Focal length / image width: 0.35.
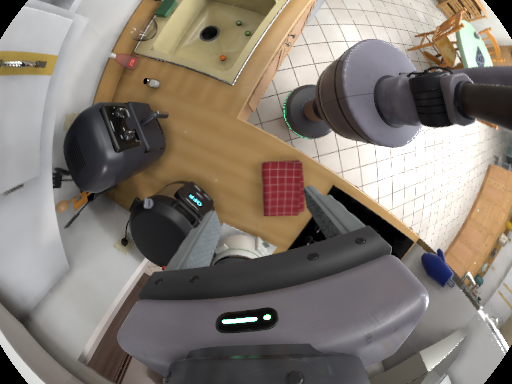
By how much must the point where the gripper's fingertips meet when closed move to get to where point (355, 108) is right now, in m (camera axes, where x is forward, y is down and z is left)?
(0.199, -0.236, -0.254)

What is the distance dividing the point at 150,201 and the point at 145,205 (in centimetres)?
2.0

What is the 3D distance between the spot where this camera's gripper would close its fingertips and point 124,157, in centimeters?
44.5

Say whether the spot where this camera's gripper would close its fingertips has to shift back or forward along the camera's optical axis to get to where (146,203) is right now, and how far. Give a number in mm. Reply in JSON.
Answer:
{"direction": "forward", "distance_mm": 266}

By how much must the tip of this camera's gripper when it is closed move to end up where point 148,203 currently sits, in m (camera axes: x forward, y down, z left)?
(0.275, 0.015, 0.320)

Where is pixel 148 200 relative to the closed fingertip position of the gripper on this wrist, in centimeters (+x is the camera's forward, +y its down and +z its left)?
(27.6, 0.7, 32.0)

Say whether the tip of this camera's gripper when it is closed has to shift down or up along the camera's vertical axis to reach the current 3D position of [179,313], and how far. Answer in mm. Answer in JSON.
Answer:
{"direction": "down", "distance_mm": 24}

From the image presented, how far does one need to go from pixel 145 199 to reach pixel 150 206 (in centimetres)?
2.6

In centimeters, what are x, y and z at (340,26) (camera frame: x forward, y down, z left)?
(106.4, -159.4, -81.4)

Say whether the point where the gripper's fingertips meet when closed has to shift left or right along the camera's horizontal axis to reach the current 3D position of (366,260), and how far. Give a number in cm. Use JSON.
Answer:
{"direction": "right", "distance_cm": 3.4}

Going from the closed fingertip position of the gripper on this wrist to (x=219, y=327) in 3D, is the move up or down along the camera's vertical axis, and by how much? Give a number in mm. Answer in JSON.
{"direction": "down", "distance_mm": 21}

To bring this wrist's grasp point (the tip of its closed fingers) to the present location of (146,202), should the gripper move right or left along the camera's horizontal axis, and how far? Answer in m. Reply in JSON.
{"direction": "left", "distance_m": 0.321}

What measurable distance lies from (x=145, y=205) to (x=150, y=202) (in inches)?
0.73

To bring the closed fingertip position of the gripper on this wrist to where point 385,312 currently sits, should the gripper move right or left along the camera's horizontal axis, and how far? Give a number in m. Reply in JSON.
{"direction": "right", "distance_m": 0.028}

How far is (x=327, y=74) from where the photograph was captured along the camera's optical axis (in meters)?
0.465

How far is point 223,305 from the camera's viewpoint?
51mm

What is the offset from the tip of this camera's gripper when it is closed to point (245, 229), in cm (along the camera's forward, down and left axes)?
(58.8, 14.6, 5.1)

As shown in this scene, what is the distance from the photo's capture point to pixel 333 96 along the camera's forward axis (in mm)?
442

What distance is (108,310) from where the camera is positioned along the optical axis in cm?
35.0

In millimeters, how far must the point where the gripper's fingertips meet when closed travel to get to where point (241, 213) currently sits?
569
